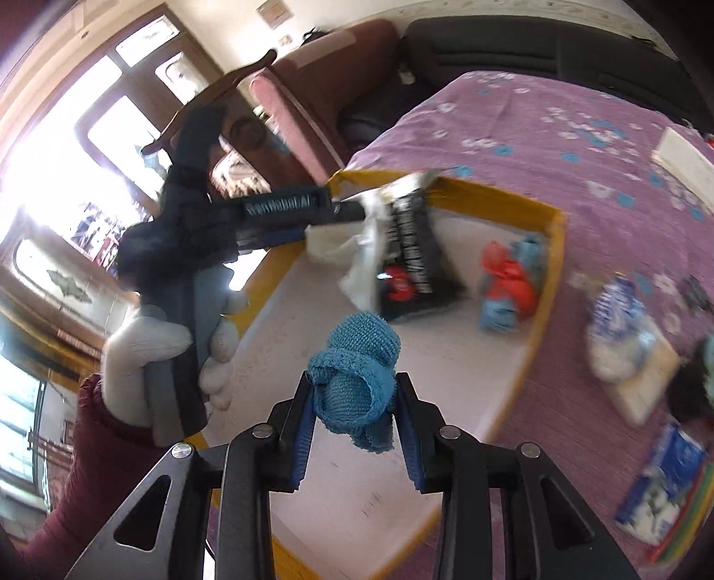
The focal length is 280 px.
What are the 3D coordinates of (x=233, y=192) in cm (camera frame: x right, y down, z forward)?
(-106.8, -103.5, 212.7)

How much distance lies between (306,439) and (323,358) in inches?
1.18

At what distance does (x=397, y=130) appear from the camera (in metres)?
0.342

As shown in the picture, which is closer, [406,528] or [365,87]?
[406,528]

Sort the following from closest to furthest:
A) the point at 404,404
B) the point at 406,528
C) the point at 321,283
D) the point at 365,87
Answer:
the point at 404,404, the point at 406,528, the point at 321,283, the point at 365,87

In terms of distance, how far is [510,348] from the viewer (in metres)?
0.159

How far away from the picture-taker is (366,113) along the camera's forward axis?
101.7 centimetres

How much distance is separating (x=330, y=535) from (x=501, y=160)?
0.385 m

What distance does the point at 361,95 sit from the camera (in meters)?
1.078

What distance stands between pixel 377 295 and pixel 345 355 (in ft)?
0.387

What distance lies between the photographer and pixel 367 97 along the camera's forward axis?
3.492ft

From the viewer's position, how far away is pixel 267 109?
3.238 feet

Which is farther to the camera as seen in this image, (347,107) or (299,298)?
(347,107)

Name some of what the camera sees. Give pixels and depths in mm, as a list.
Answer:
- white sock (353, 250): 226 mm
- rolled blue sock (357, 370): 90 mm

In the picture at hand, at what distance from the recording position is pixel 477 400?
155 mm

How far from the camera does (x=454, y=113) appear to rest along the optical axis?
319mm

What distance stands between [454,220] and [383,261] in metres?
0.085

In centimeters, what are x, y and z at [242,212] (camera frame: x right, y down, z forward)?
(-5.5, -4.8, 12.3)
